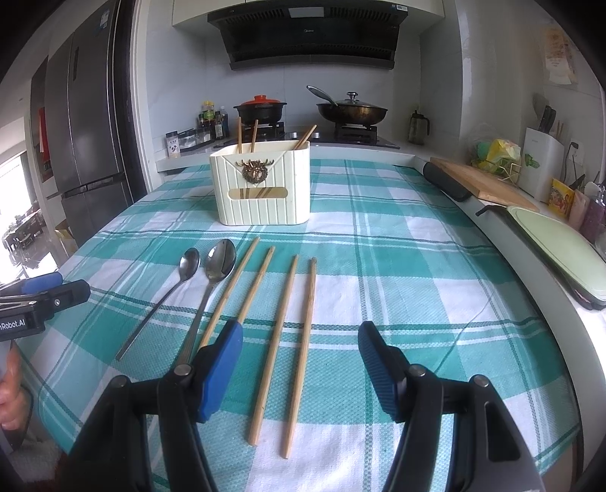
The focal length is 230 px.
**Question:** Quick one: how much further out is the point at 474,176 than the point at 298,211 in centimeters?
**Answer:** 5.8 cm

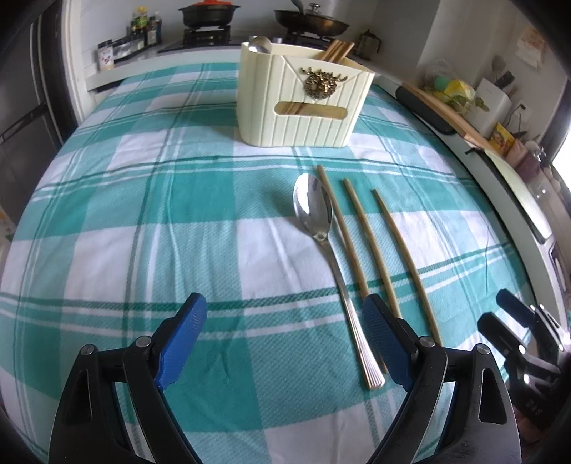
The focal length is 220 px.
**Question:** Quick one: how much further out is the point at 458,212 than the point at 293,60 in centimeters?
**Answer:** 10.1 cm

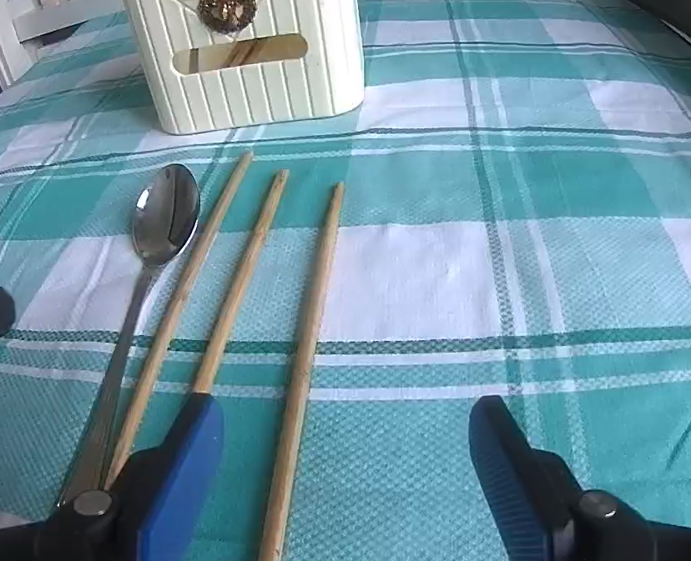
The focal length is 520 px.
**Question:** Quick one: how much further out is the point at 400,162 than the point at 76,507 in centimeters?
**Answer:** 23.2 cm

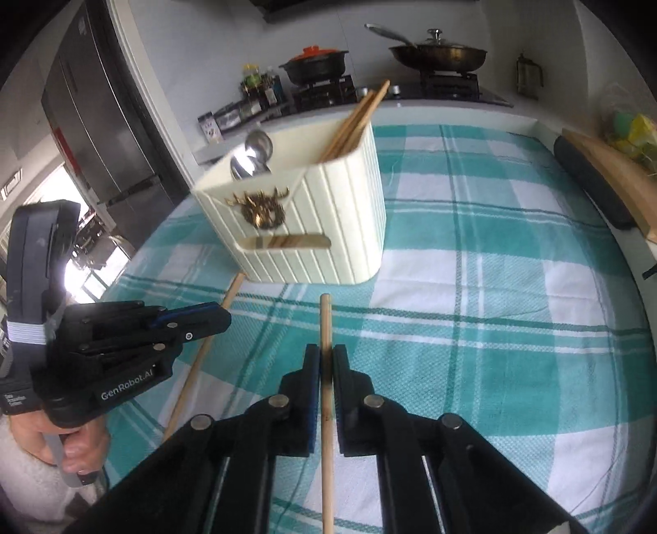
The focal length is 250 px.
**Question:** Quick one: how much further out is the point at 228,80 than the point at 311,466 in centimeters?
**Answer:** 61.2 cm

